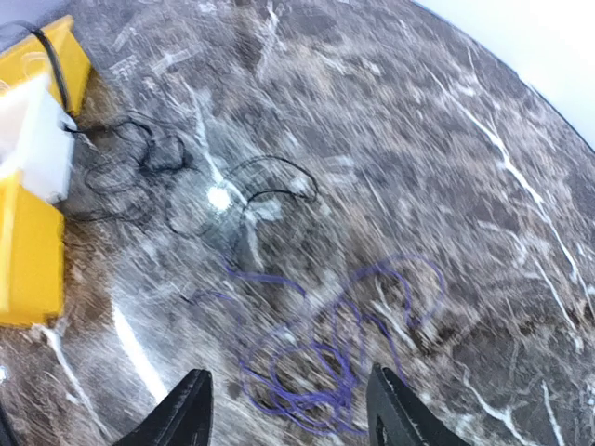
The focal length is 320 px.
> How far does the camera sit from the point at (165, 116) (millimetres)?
Approx. 300 millimetres.
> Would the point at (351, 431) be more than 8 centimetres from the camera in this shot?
Yes.
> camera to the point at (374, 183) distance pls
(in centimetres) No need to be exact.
Approx. 26 centimetres.
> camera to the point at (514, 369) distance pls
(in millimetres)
Approx. 195 millimetres.
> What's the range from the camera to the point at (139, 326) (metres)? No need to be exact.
Approx. 0.23 metres.
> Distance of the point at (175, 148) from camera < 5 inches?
No.
